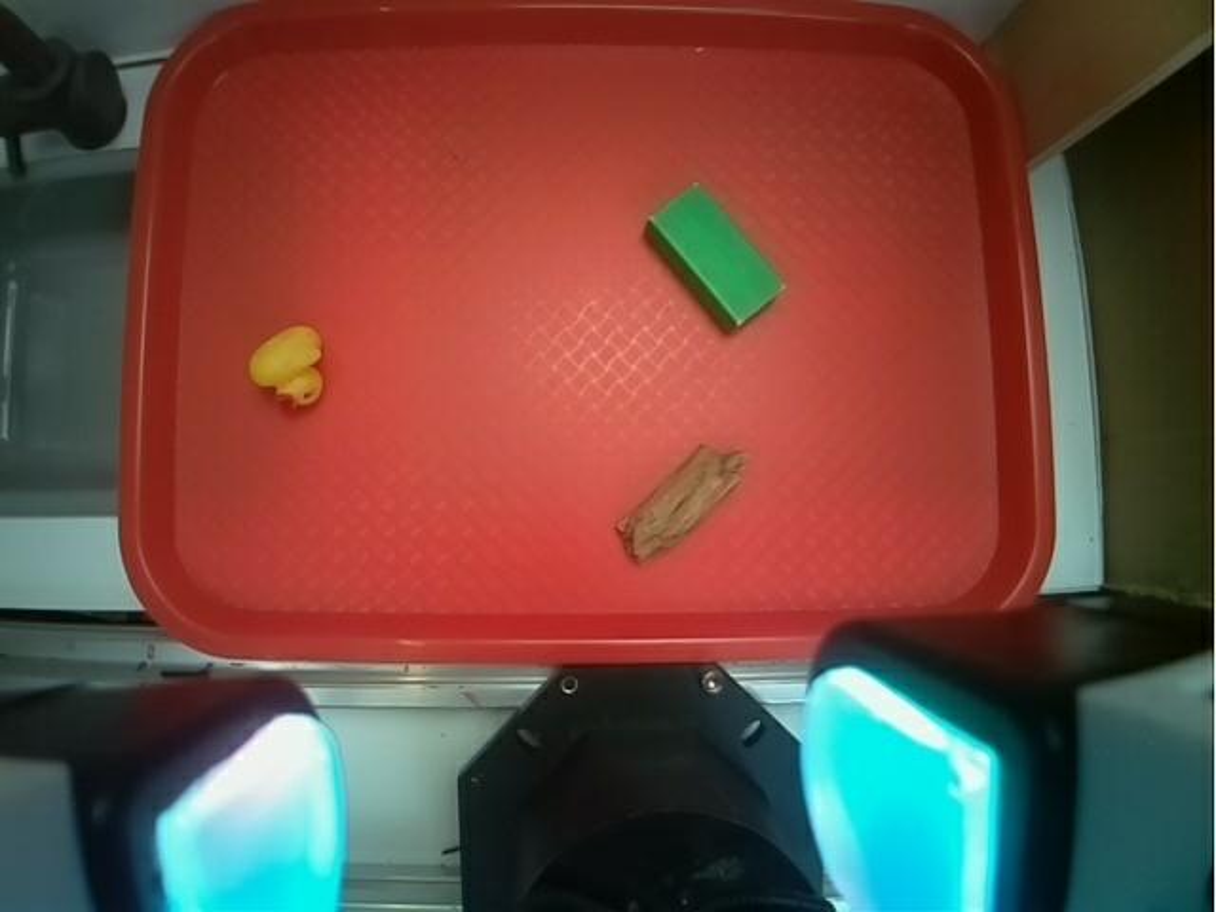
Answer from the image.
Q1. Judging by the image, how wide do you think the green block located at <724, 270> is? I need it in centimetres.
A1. 3.6cm

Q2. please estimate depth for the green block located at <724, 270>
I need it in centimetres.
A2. 29.3cm

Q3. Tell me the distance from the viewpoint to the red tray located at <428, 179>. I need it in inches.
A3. 12.0in

